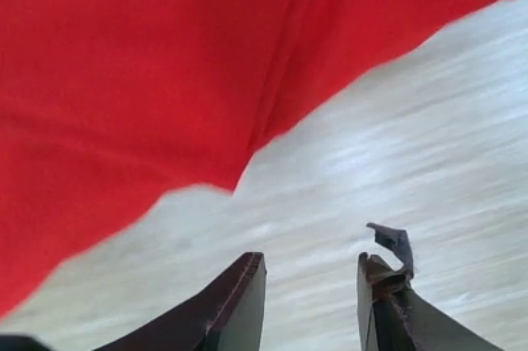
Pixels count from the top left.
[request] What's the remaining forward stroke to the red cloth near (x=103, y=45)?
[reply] Roughly 8.5 cm.
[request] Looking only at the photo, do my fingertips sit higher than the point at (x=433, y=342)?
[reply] Yes.
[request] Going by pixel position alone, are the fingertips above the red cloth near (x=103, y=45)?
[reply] No.
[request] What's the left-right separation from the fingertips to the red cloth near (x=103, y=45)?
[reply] Left by 7.8 cm.
